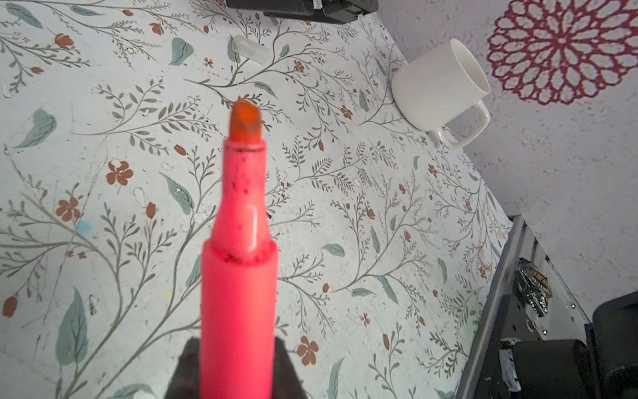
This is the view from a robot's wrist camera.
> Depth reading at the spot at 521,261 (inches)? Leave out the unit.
22.6
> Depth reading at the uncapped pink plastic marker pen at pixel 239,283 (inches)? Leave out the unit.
2.4
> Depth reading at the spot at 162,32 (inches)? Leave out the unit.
9.6
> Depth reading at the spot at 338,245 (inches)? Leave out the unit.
12.2
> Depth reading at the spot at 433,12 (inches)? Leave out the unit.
24.2
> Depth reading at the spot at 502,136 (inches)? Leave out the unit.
25.3
